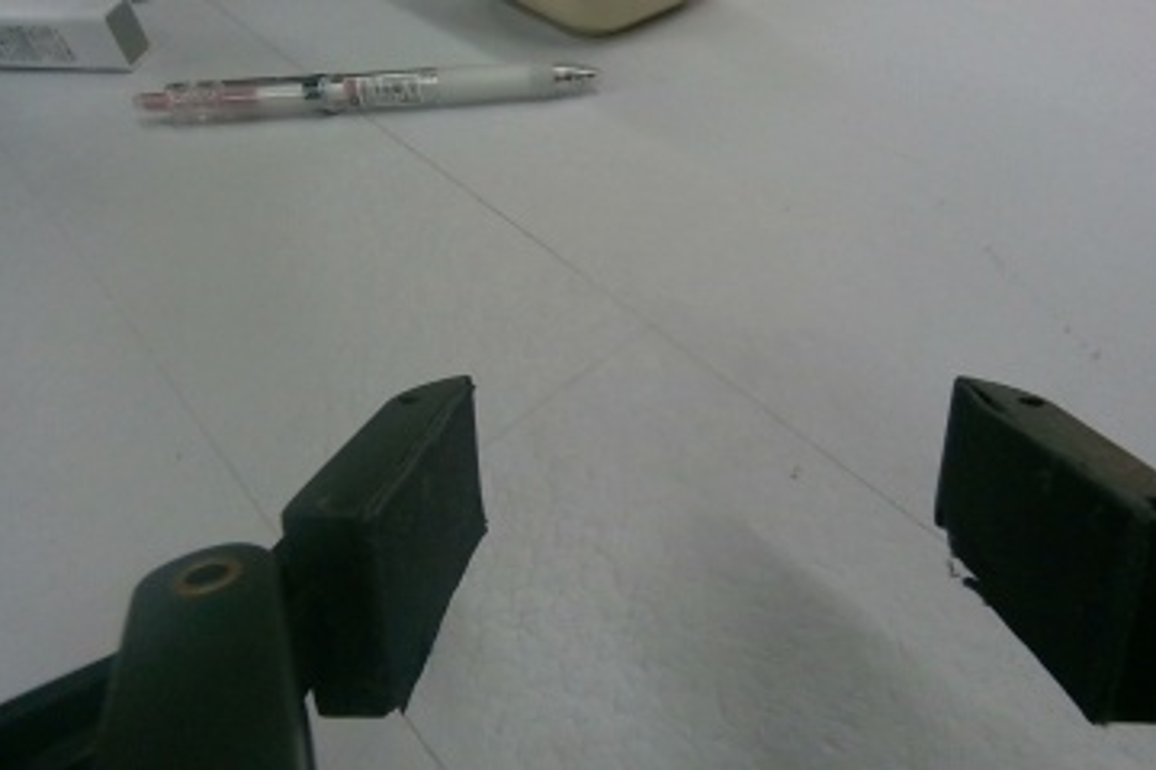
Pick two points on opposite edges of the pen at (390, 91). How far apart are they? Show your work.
True size ≈ 15.0 cm
Edge pixels: (136, 104), (595, 81)
Size in the image = √((595 − 136)² + (104 − 81)²) = 460 px
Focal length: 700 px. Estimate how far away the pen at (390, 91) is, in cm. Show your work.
Depth = focal length × true size / size in the image = 700 × 15.0 / 460 = 22.8 cm
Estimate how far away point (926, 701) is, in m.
0.119
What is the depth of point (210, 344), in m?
0.168
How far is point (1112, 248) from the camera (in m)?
0.194
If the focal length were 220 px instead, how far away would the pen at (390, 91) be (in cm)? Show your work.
Depth = focal length × true size / size in the image = 220 × 15.0 / 460 = 7.2 cm
